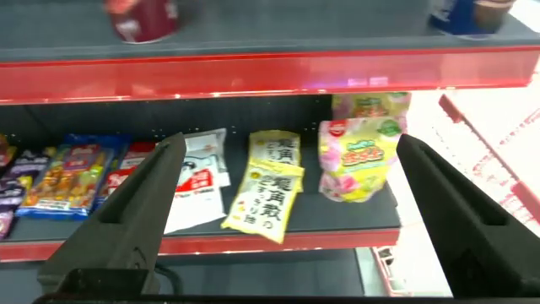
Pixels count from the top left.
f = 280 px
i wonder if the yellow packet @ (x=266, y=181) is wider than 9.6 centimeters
Yes
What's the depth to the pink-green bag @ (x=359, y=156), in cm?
Approx. 54.0 centimeters
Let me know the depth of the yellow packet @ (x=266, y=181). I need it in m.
Approx. 0.633 meters
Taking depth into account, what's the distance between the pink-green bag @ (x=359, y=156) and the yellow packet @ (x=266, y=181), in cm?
Approx. 21.1 centimeters
